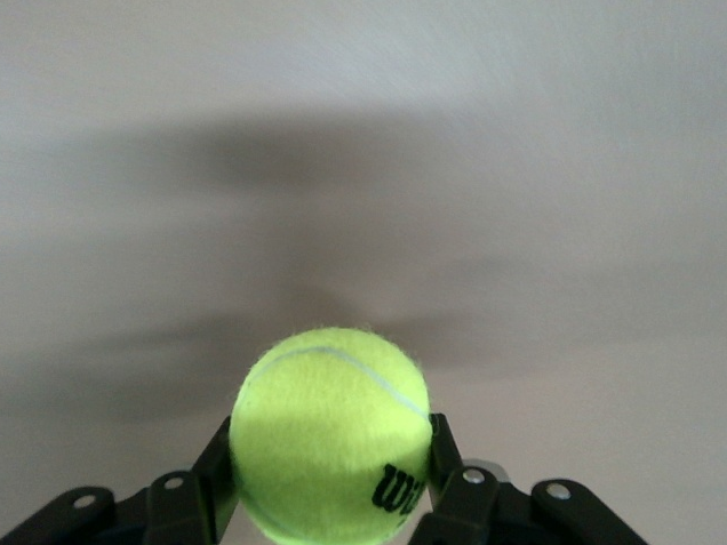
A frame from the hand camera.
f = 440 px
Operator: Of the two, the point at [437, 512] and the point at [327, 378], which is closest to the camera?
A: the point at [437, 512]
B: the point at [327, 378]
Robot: A: the point at [437, 512]
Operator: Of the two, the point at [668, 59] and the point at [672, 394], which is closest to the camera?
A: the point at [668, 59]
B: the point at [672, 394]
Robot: A: the point at [668, 59]
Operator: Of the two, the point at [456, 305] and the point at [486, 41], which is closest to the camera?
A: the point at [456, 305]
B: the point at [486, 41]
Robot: B: the point at [486, 41]
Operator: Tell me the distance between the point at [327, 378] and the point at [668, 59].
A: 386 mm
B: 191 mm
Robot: B: 191 mm
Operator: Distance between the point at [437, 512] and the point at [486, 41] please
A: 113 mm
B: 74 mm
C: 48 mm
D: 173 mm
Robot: D: 173 mm
